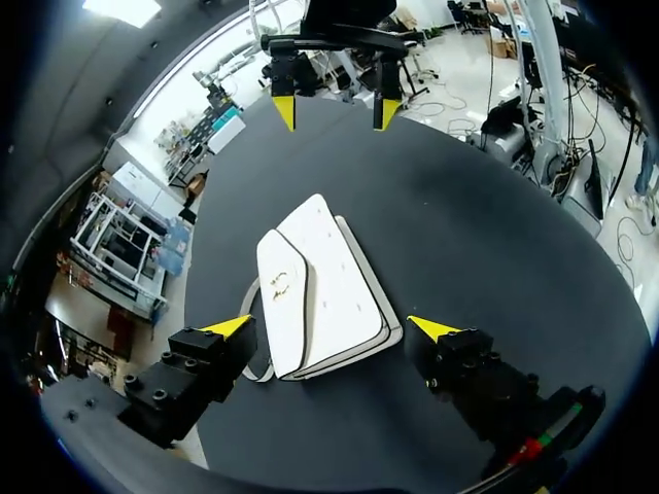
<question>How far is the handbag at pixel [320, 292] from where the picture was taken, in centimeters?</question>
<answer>21.4 centimeters</answer>
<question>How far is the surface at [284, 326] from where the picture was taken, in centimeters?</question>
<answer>22.1 centimeters</answer>
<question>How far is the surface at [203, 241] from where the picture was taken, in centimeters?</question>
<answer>60.7 centimeters</answer>
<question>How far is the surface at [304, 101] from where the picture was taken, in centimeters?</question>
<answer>85.7 centimeters</answer>
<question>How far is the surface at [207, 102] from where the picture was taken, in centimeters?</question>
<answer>384.0 centimeters</answer>
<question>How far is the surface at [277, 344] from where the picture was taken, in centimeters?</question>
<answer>21.6 centimeters</answer>
